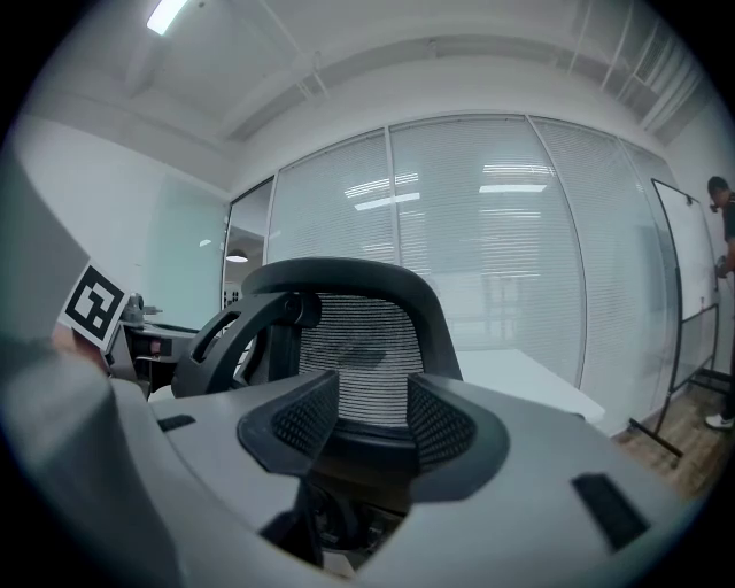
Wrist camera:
Estimate the camera's range to the point at 484,261. (in cm) No need to be exact. Digits only. 79
The point at 507,316 — depth, in cm? No need to be exact. Digits only. 74
Depth ordering question: the point at 459,204 in front of the point at 343,167 relative to the camera? Write 1 for yes and 0 for no. 1
